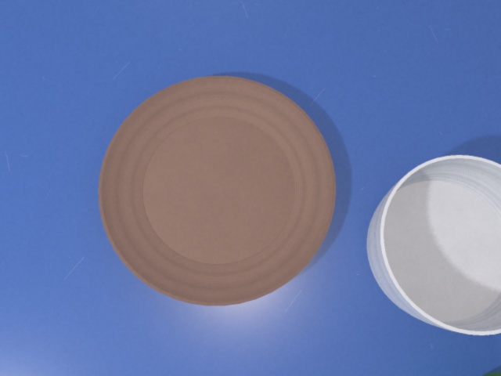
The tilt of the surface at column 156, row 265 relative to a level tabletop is 25°.
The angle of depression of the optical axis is 76°.
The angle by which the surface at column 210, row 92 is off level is 26°.
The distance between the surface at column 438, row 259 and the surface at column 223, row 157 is 188 mm.
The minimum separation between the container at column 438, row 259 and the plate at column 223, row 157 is 30 mm.
